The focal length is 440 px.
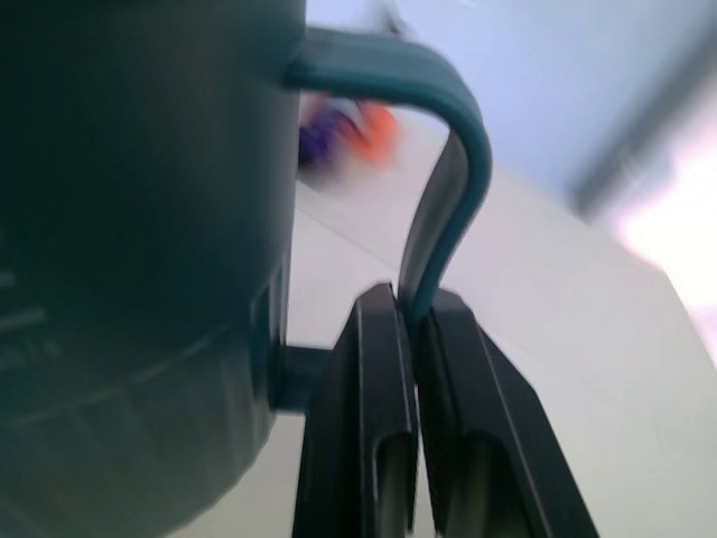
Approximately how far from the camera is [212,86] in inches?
2.25

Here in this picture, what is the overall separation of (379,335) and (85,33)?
53mm

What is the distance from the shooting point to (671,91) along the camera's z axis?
2.633 feet

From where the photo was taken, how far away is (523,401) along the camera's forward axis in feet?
0.204

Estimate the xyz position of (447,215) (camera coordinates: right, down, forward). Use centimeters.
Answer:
(1.4, -0.8, 6.5)

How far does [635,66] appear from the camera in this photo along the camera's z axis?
31.50 inches

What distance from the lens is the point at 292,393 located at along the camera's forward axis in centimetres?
9.8

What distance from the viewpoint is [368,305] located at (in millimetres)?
74

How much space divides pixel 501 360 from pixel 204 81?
57 mm

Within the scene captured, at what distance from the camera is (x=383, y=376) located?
0.063 m

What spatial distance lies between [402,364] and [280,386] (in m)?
0.042

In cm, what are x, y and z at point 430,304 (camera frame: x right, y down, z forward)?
(1.3, 0.6, 7.4)

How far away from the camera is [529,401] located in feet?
0.204

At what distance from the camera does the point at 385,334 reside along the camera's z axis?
6.9 centimetres

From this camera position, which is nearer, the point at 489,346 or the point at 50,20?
the point at 50,20

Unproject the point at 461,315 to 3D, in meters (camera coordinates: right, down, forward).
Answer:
(0.018, 0.008, 0.072)

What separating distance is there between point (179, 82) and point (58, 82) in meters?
0.013

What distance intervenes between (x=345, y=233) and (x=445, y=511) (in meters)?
0.271
